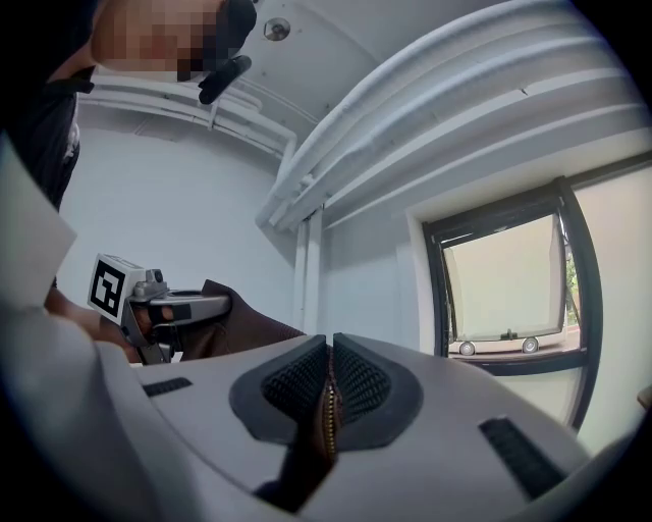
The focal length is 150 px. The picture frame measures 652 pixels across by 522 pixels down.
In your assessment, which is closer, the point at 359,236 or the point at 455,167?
the point at 455,167

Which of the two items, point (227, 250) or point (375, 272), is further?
point (227, 250)

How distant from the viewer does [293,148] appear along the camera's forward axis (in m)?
1.17

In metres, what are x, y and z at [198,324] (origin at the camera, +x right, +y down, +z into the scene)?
(-0.173, 0.086, 0.161)

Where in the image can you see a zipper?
(328, 408)

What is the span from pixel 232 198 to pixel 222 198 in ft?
0.31

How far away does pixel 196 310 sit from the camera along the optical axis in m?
0.15

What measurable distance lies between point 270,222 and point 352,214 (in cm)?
83.8

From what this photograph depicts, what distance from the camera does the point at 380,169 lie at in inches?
32.08

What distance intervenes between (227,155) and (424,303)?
213.3cm

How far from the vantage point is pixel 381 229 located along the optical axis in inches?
35.92

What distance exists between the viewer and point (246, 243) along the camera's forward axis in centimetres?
128.2

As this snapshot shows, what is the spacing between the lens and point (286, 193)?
962 millimetres

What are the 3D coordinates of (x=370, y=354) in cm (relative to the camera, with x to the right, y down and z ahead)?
(2.3, 5.1, 7.4)

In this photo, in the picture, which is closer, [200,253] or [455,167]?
[455,167]

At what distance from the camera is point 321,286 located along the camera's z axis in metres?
1.29

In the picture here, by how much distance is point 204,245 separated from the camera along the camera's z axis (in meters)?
1.05

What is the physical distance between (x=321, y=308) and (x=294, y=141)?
151.6cm
